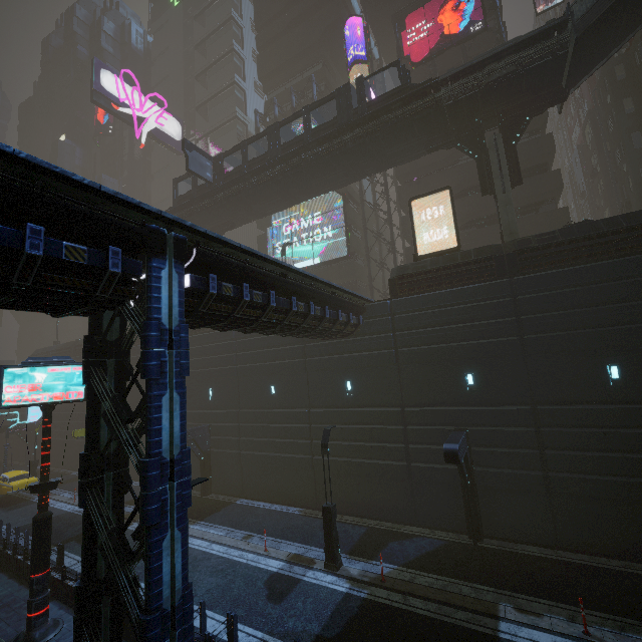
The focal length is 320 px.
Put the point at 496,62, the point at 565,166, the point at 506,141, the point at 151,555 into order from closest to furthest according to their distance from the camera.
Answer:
the point at 151,555, the point at 496,62, the point at 506,141, the point at 565,166

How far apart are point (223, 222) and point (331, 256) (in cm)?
1103

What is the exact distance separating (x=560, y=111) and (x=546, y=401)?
17912mm

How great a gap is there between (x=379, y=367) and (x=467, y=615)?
34.7 feet

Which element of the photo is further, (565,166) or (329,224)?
(565,166)

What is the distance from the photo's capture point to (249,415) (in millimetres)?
22484

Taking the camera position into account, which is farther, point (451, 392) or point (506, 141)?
point (506, 141)

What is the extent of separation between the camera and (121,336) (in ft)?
30.3

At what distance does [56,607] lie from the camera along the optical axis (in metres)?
12.5

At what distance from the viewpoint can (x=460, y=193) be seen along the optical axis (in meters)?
28.3

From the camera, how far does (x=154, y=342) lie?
729 cm

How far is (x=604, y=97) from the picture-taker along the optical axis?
2716cm

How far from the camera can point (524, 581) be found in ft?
39.0

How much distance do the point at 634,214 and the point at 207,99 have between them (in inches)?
2342

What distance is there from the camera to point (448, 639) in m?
9.67

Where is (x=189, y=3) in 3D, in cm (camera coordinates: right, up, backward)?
(-2371, 5706, -5769)

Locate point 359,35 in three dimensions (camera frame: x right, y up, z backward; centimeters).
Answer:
(487, 3598, -4047)

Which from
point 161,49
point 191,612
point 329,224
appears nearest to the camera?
point 191,612

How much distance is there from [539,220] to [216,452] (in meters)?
29.7

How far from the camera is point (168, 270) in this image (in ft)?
25.9

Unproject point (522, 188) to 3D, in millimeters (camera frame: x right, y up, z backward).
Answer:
(15596, 10306, -24891)

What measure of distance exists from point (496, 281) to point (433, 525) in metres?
12.6

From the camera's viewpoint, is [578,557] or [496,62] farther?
[496,62]
